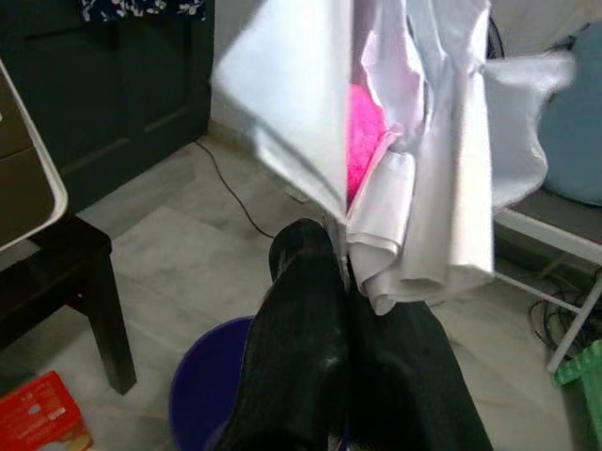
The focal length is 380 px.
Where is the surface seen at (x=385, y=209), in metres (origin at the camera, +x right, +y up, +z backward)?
(0.014, 0.002, -0.064)

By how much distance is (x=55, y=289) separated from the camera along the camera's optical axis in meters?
0.46

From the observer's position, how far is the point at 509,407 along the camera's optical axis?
861 millimetres

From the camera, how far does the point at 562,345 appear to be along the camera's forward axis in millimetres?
953

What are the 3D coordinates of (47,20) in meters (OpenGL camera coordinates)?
(-0.552, 0.440, -0.831)

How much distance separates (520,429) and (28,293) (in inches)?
37.62

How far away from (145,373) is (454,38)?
900mm

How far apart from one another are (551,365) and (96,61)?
4.493 ft

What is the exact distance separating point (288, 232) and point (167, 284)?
0.95 meters

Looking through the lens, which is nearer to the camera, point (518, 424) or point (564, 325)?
point (518, 424)

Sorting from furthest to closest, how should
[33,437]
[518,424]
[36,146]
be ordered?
1. [518,424]
2. [33,437]
3. [36,146]

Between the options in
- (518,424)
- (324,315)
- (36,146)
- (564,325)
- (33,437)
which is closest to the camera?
(324,315)

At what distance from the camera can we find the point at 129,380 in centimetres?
77.3

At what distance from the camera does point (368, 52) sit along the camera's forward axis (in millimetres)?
75

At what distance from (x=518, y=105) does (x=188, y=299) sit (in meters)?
0.95

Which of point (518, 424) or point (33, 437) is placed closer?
point (33, 437)

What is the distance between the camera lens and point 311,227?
3.19 inches

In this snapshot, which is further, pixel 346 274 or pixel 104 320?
pixel 104 320

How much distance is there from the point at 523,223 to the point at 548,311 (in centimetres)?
45.7

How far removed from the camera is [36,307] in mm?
447

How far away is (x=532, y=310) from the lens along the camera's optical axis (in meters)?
1.10

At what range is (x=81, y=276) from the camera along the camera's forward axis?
493 mm

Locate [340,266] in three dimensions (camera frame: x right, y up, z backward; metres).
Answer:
(0.007, -0.008, -0.068)
